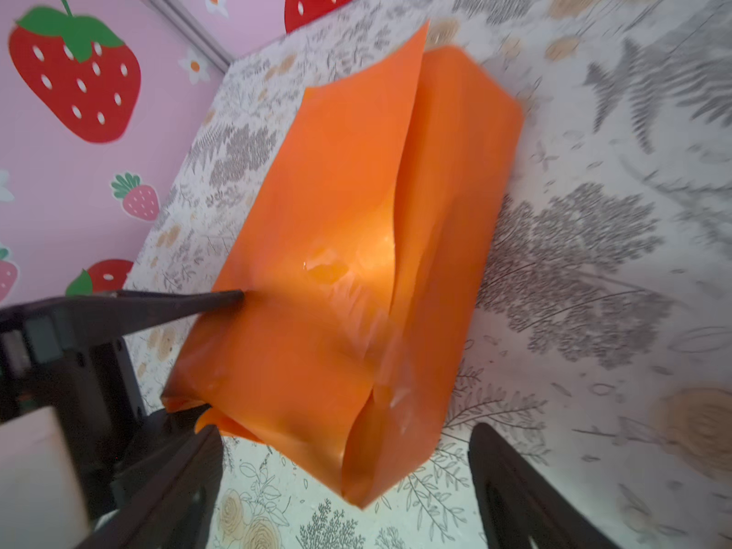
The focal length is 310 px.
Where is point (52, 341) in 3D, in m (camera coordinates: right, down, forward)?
(-0.123, 0.024, 0.113)

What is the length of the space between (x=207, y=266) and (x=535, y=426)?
0.372 metres

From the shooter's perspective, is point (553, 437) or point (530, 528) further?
point (553, 437)

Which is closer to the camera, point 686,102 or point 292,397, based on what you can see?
point 292,397

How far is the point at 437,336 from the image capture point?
14.5cm

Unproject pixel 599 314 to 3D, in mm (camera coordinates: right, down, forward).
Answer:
(111, 18, 156)

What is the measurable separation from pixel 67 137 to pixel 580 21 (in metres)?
0.705

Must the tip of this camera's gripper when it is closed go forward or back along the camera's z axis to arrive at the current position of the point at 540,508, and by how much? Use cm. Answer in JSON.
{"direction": "back", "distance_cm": 2.9}

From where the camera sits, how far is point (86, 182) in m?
0.512

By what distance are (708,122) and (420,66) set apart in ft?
0.466

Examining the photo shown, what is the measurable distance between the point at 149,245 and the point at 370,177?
0.542 metres

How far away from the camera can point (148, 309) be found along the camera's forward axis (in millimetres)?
132

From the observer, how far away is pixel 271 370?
0.451 feet

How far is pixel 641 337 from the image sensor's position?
14.5 centimetres

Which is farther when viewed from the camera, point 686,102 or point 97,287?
point 97,287

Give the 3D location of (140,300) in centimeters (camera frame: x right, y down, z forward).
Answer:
(-10.0, 1.1, 13.0)

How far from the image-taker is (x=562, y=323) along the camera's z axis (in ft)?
0.531

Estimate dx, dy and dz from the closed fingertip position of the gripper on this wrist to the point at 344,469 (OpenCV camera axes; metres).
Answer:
(-0.002, 0.013, 0.010)

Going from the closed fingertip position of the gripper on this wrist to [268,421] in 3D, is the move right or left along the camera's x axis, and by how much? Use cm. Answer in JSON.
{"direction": "left", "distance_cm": 3.3}

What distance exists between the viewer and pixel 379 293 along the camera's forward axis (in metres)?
0.129

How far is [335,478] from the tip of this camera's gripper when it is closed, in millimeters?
20

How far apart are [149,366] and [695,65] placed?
0.538 metres

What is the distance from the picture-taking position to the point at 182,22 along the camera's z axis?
0.566m

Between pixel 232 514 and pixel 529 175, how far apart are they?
0.308 m

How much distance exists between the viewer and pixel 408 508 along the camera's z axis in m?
0.170

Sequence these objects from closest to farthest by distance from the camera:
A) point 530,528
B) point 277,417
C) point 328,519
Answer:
point 530,528 < point 277,417 < point 328,519

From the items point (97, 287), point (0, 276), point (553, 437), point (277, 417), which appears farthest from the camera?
point (97, 287)
